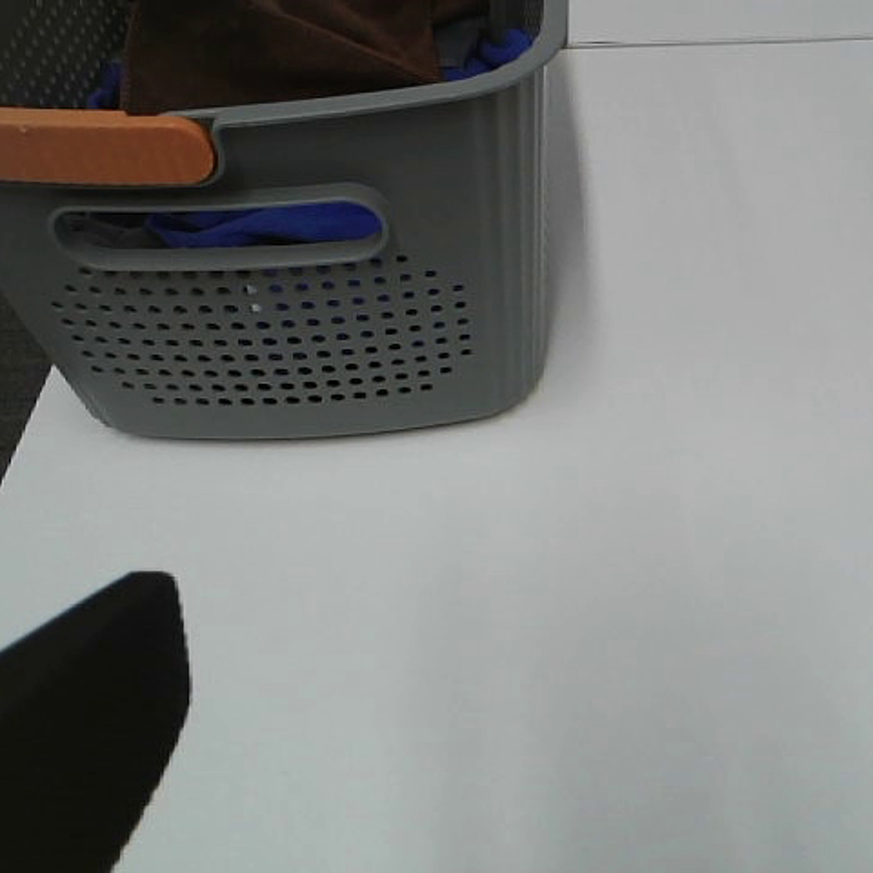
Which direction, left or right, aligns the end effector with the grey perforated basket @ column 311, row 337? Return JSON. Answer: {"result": "left"}
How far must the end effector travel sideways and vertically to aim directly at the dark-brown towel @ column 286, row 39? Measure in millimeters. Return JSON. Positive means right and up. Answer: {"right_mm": -115, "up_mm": 79}
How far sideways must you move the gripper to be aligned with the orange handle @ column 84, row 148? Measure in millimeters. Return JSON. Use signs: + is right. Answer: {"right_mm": -146}
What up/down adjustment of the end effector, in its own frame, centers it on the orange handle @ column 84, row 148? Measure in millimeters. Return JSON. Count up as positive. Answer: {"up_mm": 44}
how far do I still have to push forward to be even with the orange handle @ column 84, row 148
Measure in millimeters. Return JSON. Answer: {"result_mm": 202}
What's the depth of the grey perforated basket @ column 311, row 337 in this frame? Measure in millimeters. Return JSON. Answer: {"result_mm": 381}
